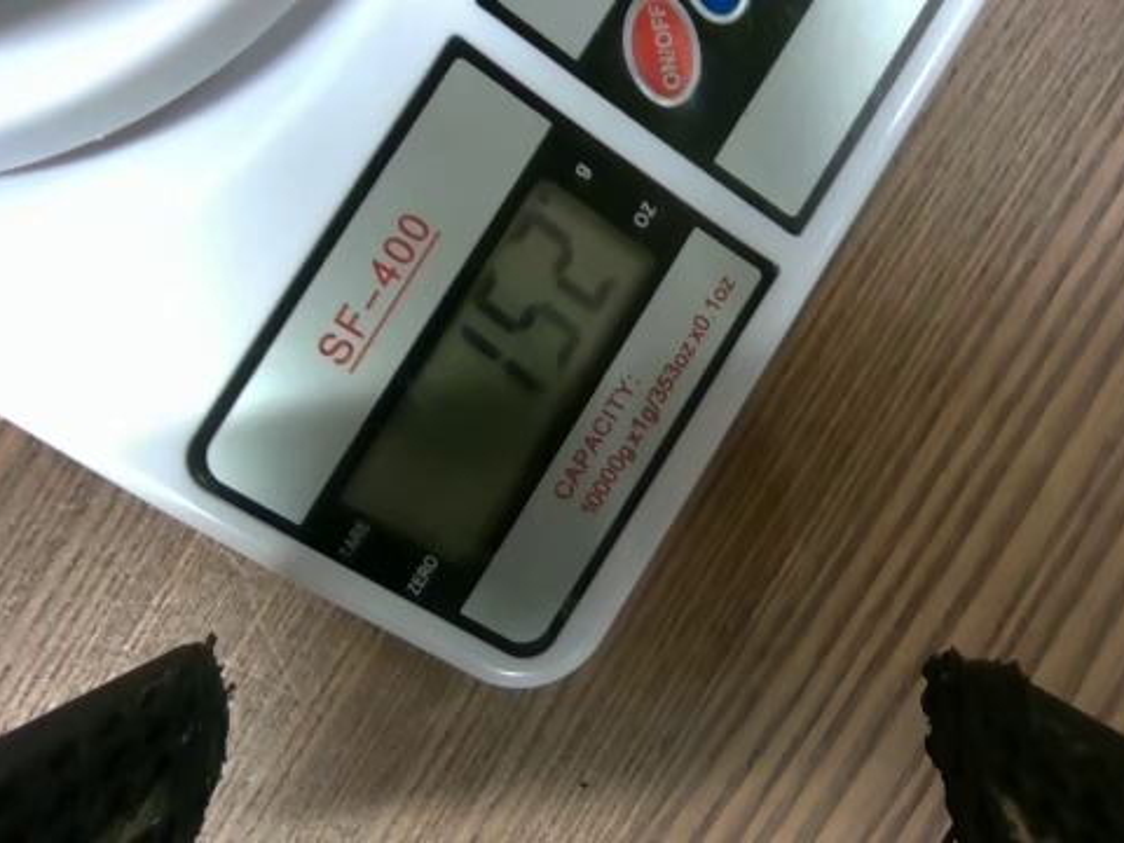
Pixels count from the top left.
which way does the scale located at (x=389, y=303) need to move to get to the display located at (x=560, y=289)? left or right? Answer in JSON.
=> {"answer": "right"}
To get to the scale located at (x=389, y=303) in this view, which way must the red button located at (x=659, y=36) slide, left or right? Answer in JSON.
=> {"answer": "left"}
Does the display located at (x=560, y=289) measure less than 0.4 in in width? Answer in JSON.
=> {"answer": false}
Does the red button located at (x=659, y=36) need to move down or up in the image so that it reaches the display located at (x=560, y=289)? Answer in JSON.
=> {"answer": "down"}
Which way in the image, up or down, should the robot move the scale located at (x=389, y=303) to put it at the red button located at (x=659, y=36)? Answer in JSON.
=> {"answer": "up"}
